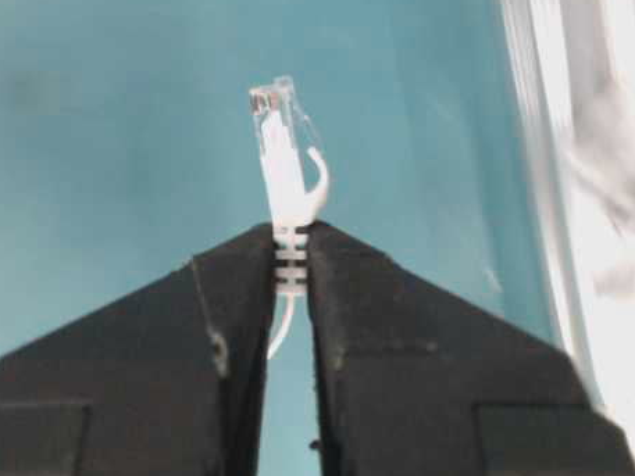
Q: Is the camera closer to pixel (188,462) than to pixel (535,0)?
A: yes
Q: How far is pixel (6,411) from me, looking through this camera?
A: Somewhere near 0.076 m.
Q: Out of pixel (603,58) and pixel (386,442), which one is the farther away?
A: Pixel (603,58), it's more distant.
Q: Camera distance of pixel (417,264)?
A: About 0.233 m from the camera.
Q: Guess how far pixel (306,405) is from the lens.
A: About 0.235 m from the camera.
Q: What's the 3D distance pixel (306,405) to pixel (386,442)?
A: Looks like 0.160 m.
